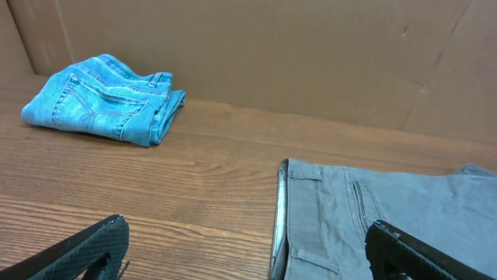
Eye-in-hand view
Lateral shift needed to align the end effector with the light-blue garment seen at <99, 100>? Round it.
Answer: Around 27 centimeters to the left.
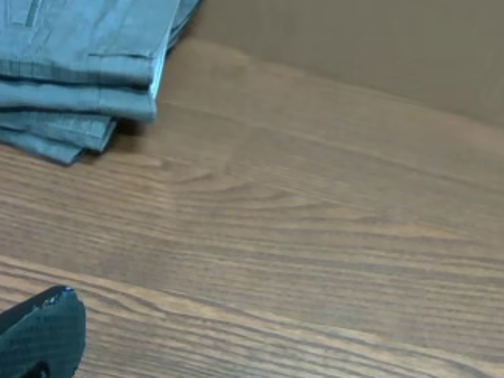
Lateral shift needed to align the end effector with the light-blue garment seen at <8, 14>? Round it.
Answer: Around 23 centimeters to the left.
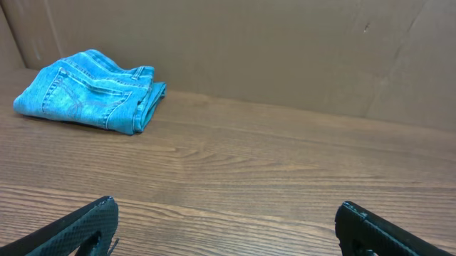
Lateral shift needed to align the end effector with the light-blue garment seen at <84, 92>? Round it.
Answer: Around 27 centimeters to the left.
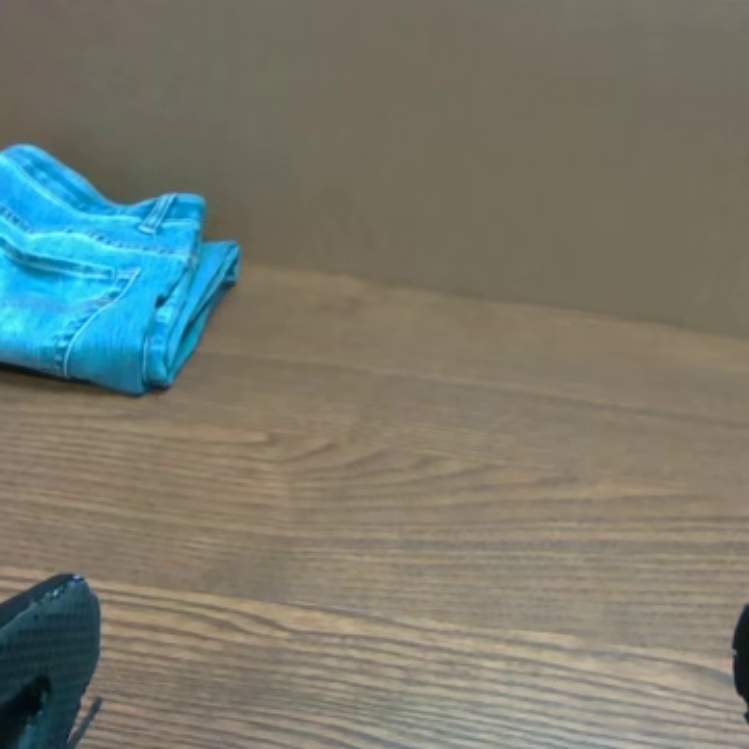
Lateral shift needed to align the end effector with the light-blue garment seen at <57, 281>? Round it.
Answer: Around 24 centimeters to the left.
